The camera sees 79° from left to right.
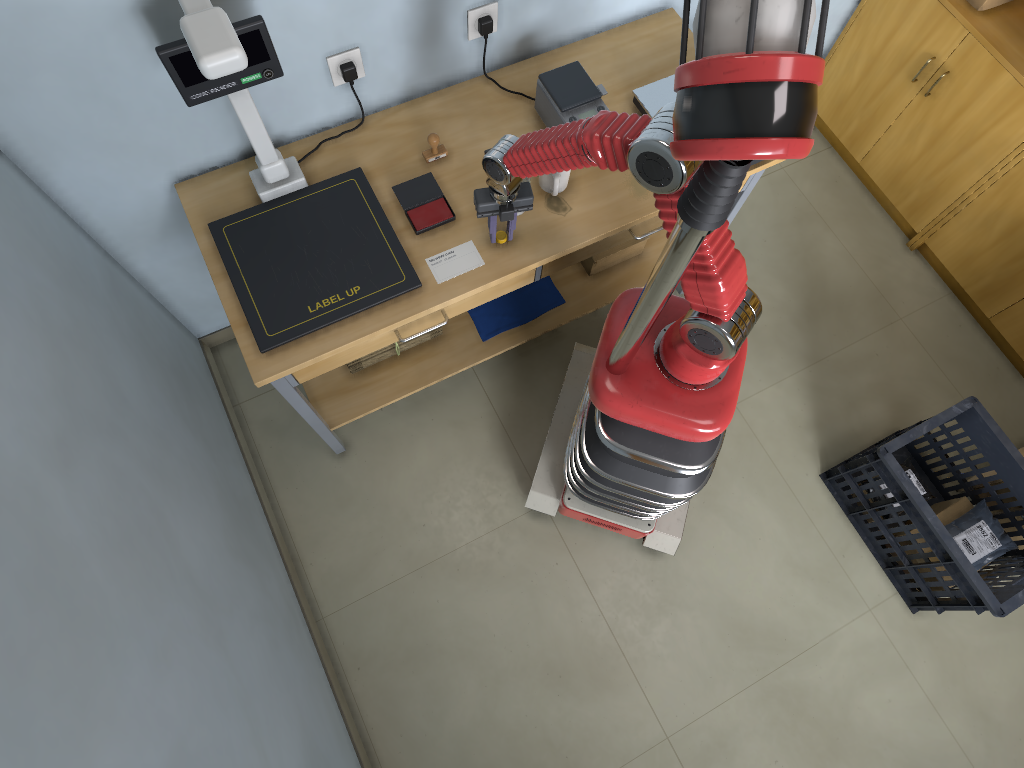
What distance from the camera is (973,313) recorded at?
244.7 cm

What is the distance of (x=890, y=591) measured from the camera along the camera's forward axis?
207.6 cm

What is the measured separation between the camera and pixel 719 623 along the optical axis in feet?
6.617

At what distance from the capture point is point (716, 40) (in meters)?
0.669

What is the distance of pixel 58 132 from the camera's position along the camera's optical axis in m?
1.318

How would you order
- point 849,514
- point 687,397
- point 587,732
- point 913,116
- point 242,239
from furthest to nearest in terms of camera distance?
1. point 913,116
2. point 849,514
3. point 587,732
4. point 242,239
5. point 687,397

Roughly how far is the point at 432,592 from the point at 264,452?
75.4cm

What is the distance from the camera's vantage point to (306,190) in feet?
5.091

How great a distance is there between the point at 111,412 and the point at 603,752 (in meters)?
1.640

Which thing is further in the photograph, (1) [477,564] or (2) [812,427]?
(2) [812,427]

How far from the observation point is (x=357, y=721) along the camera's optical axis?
187.3cm

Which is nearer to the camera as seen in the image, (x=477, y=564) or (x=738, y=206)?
(x=738, y=206)

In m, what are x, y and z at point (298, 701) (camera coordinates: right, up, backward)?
(-0.523, -0.778, -1.517)

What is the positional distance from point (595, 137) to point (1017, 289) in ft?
6.783

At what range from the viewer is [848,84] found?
248.5cm

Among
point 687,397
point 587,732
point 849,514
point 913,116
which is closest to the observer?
point 687,397

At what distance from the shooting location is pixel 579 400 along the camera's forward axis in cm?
209.5

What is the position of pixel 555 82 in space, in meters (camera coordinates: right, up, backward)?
(0.111, 0.767, -1.575)

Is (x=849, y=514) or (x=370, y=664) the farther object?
(x=849, y=514)

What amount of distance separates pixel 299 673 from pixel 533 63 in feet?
5.833

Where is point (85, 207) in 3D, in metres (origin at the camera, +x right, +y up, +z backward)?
(-1.040, 0.430, -1.510)

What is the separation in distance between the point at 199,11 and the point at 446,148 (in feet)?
2.494

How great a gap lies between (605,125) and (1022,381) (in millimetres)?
2285
